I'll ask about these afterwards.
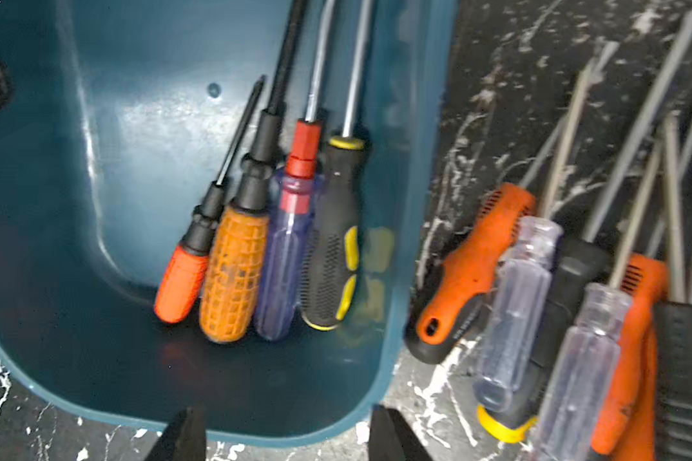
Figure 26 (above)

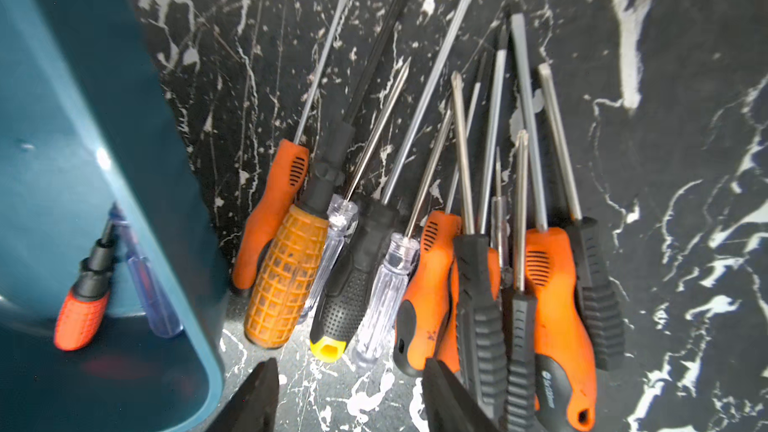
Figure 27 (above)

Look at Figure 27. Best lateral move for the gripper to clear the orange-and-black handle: right.
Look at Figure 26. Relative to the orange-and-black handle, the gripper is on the left.
